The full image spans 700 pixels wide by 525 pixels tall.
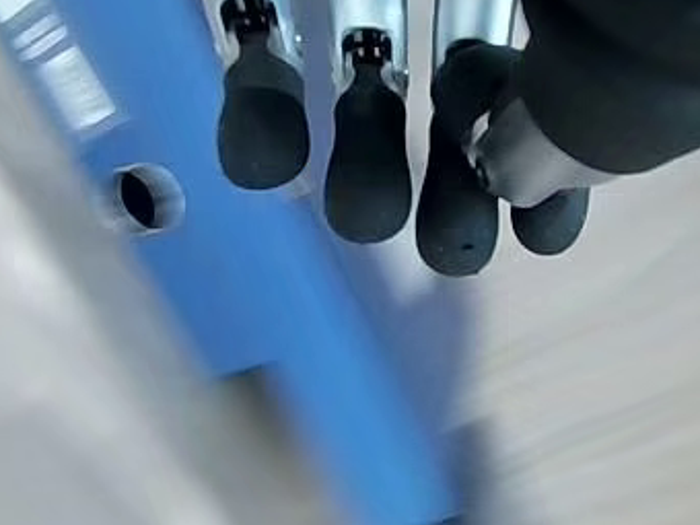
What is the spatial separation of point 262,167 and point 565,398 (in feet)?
1.459

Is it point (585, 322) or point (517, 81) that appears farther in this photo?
point (585, 322)

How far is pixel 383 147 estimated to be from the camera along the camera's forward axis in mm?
115

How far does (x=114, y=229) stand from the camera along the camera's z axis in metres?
0.238

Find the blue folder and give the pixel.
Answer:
[103, 52]

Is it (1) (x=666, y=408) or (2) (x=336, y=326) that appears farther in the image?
(1) (x=666, y=408)

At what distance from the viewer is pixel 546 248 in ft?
0.381

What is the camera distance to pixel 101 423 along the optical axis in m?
0.201

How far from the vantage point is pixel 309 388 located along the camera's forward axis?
0.257 metres

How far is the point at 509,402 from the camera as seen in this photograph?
0.510 metres

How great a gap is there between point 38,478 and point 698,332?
1.433ft

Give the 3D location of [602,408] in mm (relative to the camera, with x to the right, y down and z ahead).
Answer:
(198, 115, 493)

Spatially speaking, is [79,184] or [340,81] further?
[79,184]

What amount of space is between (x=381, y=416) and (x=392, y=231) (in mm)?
150

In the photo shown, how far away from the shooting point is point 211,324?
25.5cm

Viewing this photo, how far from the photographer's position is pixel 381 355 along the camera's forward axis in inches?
9.63

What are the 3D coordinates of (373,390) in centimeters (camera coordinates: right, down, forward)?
(0.9, 4.9, 24.7)
